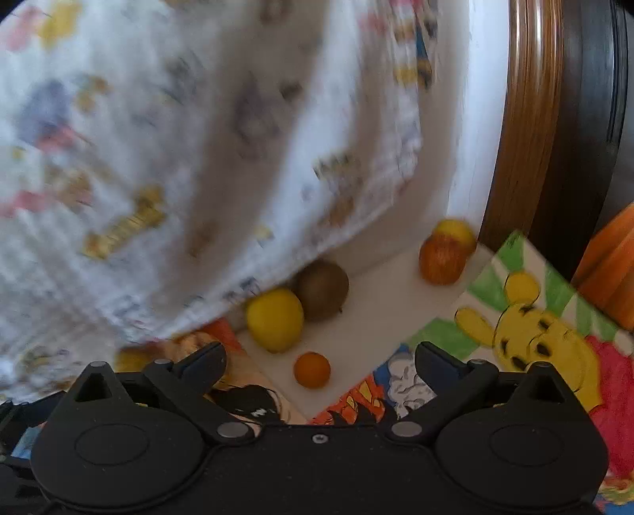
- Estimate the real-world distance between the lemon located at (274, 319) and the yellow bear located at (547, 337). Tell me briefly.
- 0.321 m
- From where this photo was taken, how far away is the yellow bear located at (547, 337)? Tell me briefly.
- 0.278 m or so.
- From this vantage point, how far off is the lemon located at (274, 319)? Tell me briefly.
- It's about 0.270 m away.
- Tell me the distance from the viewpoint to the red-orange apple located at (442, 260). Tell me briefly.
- The depth is 0.337 m.
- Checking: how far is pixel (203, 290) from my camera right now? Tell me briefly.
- About 0.239 m from the camera.
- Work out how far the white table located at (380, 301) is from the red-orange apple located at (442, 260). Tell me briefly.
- 0.091 m
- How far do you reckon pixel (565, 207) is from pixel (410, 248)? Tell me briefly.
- 0.371 m
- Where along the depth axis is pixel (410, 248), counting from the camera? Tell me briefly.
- Pixel (410, 248) sits about 0.413 m away.
